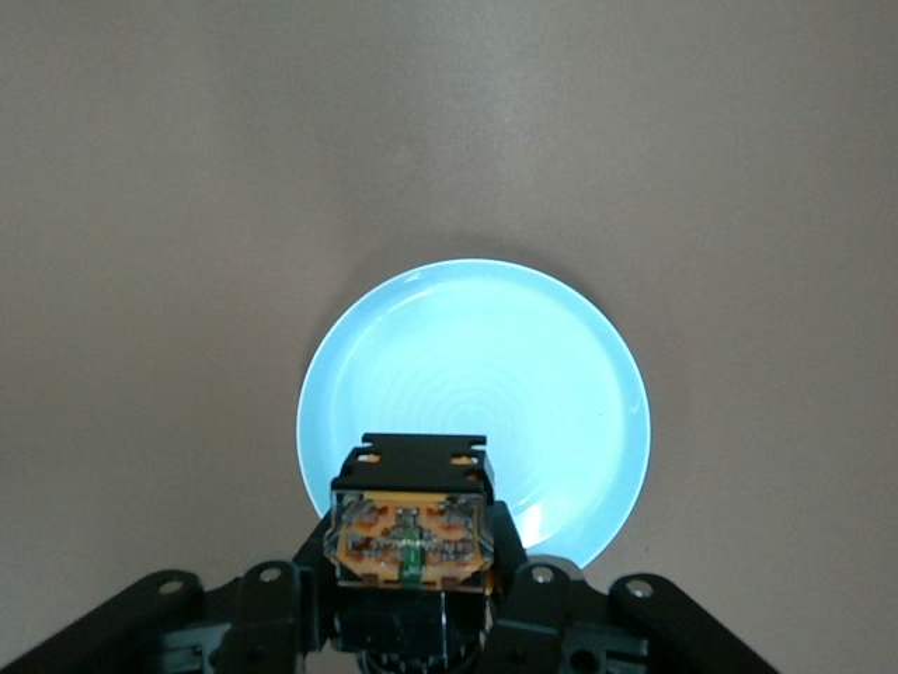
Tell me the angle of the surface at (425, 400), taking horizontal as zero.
approx. 1 deg

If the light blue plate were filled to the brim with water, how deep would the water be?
approx. 0.015 m

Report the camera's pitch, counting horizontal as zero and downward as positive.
approx. 84 deg

